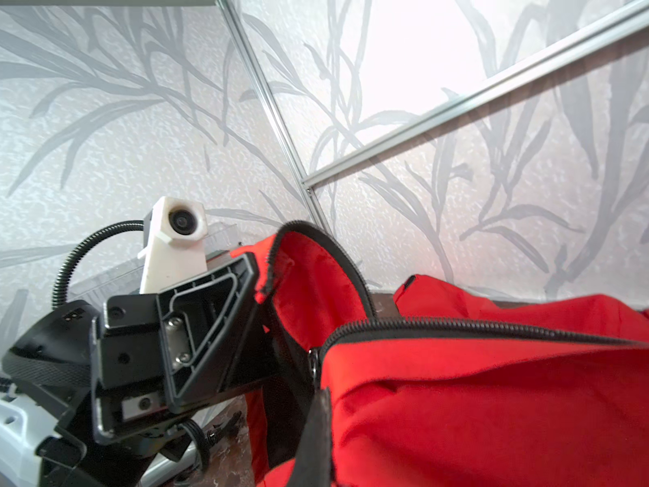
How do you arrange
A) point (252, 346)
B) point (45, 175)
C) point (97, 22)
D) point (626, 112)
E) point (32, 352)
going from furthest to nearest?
1. point (97, 22)
2. point (45, 175)
3. point (626, 112)
4. point (32, 352)
5. point (252, 346)

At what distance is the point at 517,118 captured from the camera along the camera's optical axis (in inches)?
18.06

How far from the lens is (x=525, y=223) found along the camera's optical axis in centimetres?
51.6

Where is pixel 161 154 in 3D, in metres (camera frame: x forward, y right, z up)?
(0.714, -0.419, 0.213)

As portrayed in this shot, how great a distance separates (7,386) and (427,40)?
2.262 feet

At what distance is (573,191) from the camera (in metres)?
0.445

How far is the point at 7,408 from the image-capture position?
0.222 m

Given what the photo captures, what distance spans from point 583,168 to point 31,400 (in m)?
0.710

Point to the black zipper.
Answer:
[456,327]

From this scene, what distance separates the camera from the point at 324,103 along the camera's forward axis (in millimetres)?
743

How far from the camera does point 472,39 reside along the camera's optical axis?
45.8 centimetres

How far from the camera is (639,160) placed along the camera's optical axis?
379 mm

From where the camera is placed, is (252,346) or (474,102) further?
(474,102)

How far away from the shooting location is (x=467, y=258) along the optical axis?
63.6cm

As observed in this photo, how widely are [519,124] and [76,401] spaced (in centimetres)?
64.6

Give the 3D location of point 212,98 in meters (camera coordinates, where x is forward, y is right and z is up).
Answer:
(0.797, -0.322, 0.389)

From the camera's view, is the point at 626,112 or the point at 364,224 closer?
the point at 626,112

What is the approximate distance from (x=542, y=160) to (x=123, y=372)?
604 millimetres
